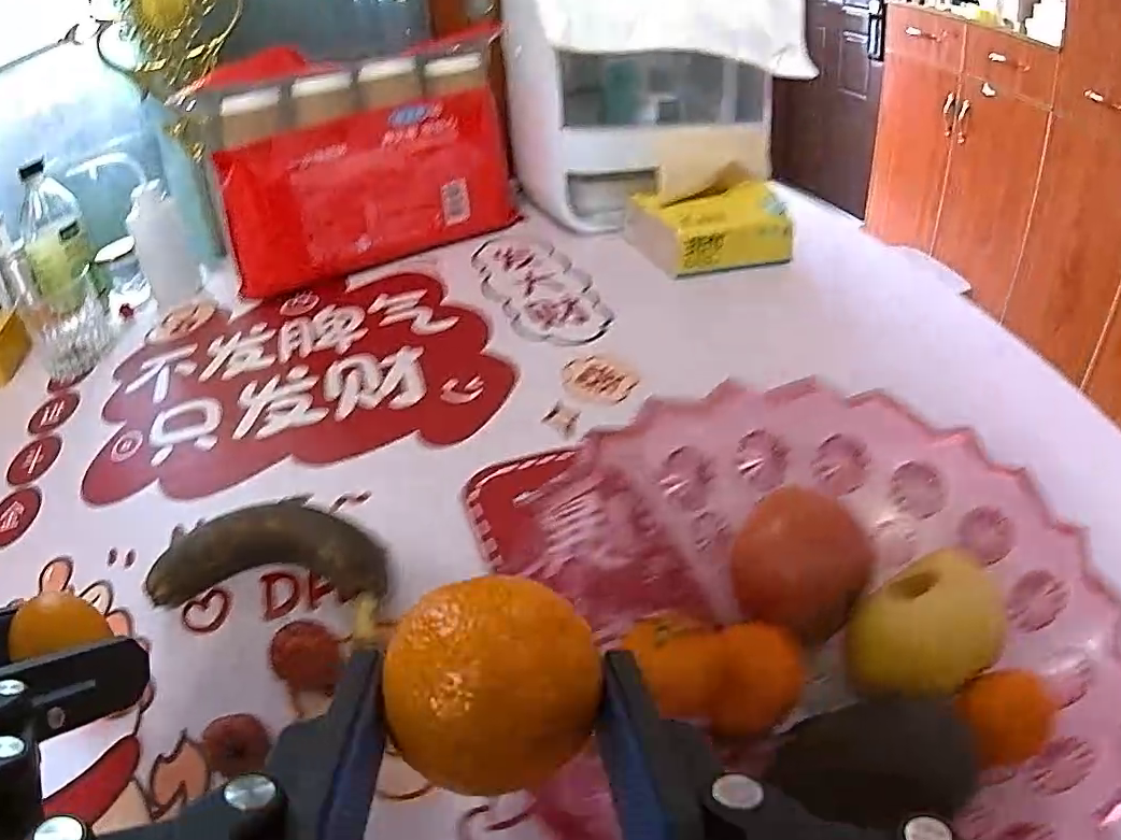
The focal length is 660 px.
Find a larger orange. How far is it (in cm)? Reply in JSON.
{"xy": [491, 679], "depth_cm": 10.0}
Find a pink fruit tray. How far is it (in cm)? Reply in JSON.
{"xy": [628, 518], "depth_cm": 28.2}
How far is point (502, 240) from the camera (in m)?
0.63
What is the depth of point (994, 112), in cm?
121.1
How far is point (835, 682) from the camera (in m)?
0.25
